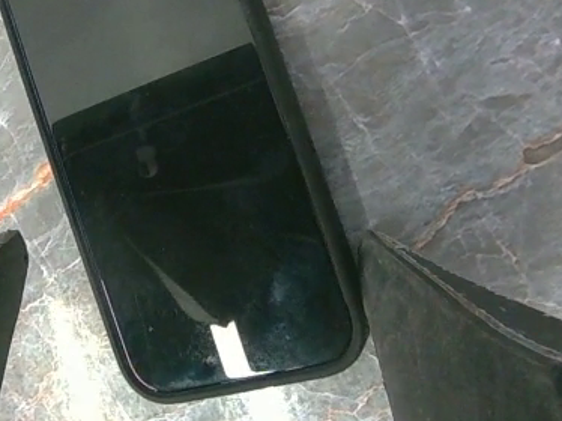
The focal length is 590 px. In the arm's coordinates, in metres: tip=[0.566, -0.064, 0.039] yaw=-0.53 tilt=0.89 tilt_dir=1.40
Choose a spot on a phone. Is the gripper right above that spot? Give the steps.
Phone: pixel (217, 254)
Where the gripper would land: (209, 239)
Offset right in the picture ≈ 0.003 m
Offset up in the picture ≈ -0.004 m
Picture right, in the arm's axes = (cos(yaw), sin(yaw)) = (cos(-0.53), sin(-0.53)) = (0.863, -0.506)
Picture up, in the arm's axes = (-sin(yaw), cos(yaw)) = (0.506, 0.863)
Move = offset right × picture right + offset up × picture up = 0.003 × (0.863, -0.506) + (-0.004) × (0.506, 0.863) = (0.001, -0.005) m
New position = tip + move = (0.566, -0.064) + (0.001, -0.005) = (0.567, -0.069) m
Length of the move = √(0.001² + (-0.005)²) = 0.005 m
Lined up (within 0.02 m)? 0.005 < 0.02, so yes
